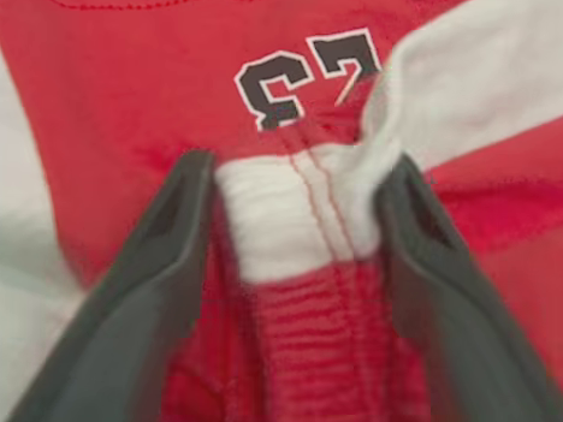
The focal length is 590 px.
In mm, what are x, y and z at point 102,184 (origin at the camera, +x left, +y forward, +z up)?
(32, 107, 5)

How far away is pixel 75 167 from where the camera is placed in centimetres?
10.6

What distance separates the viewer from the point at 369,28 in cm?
14.2

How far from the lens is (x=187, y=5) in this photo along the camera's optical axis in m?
0.142

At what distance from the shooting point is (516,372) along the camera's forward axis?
70 millimetres

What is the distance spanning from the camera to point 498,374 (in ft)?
0.229

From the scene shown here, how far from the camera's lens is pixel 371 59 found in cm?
13.9

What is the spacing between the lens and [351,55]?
0.455 ft

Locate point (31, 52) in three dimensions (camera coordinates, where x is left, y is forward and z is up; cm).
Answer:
(4.9, 11.3, 3.2)

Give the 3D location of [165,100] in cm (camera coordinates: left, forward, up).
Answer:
(2.6, 13.0, 2.5)

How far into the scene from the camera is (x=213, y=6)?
0.143 m

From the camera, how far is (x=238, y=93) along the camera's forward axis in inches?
5.23
